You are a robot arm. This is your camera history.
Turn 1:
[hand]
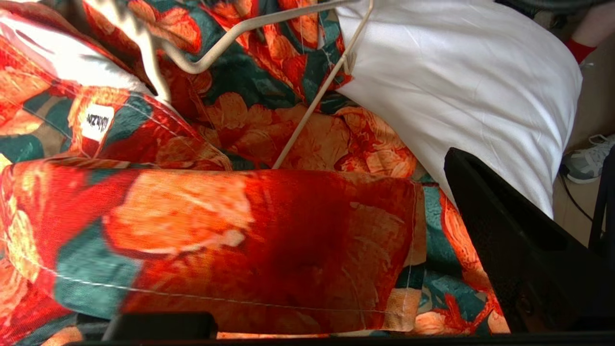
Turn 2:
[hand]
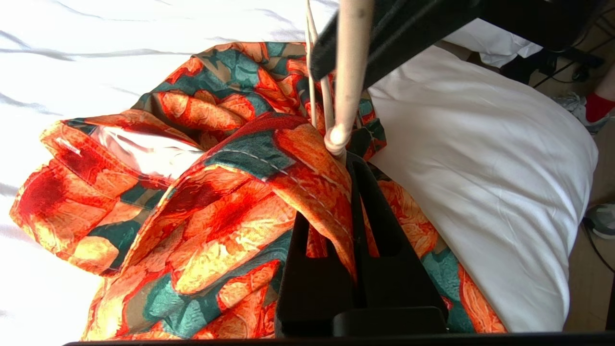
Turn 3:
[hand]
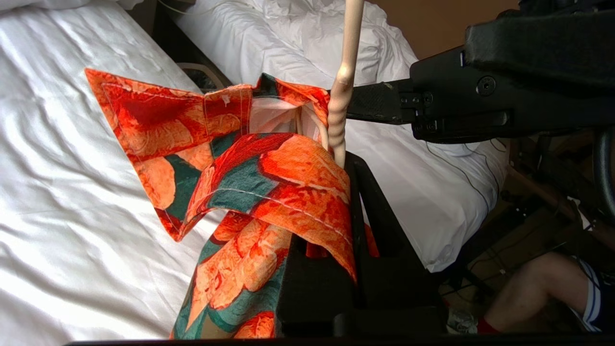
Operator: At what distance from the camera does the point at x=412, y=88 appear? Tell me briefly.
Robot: The point at x=412, y=88 is at a depth of 19.3 centimetres.
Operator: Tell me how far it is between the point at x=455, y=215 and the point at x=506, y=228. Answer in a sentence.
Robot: The vector from the point at x=455, y=215 to the point at x=506, y=228 has a length of 26.8 centimetres.
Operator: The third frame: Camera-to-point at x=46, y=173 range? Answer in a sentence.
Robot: The point at x=46, y=173 lies at roughly 44.0 centimetres from the camera.
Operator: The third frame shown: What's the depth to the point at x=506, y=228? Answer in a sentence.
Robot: The camera is separated from the point at x=506, y=228 by 114.0 centimetres.
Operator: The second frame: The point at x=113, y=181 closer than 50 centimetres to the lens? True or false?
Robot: True
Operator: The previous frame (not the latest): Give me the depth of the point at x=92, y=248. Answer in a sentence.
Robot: The distance between the lens and the point at x=92, y=248 is 22.2 centimetres.
